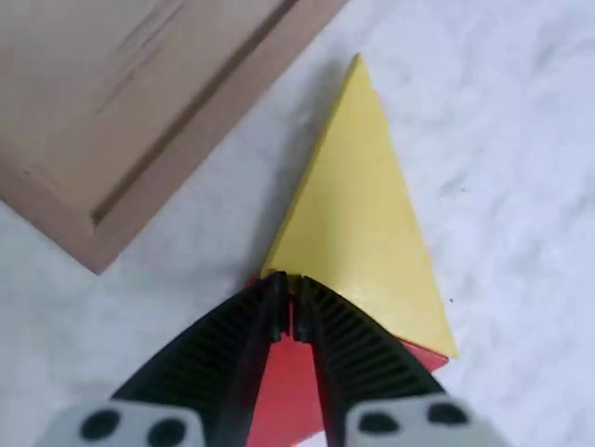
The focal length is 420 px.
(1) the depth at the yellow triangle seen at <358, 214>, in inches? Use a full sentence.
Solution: The distance from the camera to the yellow triangle seen at <358, 214> is 4.8in.
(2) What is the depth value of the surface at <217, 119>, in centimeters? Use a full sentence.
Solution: Along the camera's viewing axis, the surface at <217, 119> is 11.6cm out.
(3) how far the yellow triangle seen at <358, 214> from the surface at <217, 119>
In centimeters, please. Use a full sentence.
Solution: The yellow triangle seen at <358, 214> and the surface at <217, 119> are 4.8cm apart.
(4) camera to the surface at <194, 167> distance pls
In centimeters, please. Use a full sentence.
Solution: The z-distance from the camera to the surface at <194, 167> is 11.7cm.
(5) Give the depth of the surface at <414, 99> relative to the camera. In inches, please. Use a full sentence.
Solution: The surface at <414, 99> lies at roughly 5.0in from the camera.
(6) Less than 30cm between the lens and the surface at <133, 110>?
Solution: yes
